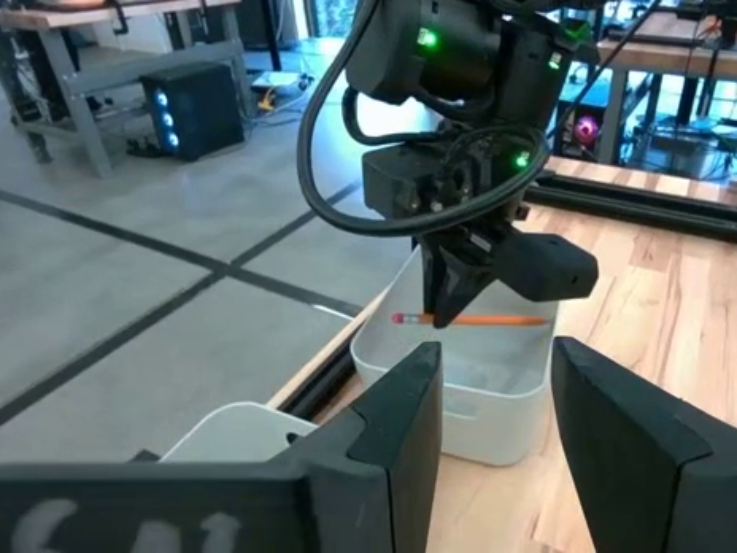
how far the orange pencil near (x=480, y=318) from gripper fingers Answer: 28.2 centimetres
